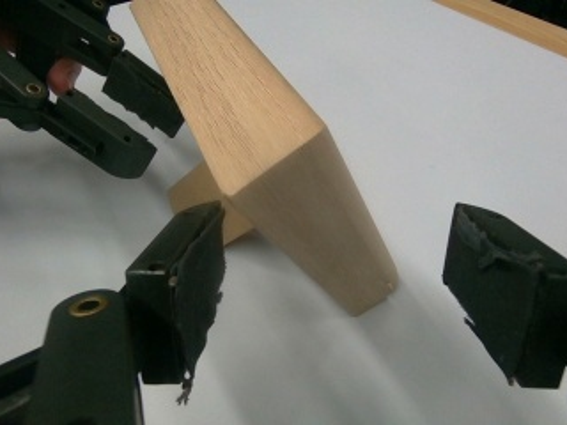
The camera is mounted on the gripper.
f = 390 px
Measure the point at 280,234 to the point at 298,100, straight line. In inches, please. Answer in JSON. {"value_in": 1.5}
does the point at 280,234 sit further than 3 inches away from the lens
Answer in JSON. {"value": true}
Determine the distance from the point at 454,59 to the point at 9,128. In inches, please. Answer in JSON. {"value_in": 14.1}
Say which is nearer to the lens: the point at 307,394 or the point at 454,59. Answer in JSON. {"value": "point at 307,394"}
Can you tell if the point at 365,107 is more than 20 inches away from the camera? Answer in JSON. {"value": false}
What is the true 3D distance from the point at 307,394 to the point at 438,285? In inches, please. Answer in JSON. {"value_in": 3.3}
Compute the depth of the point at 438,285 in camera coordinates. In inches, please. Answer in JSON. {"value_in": 7.6}
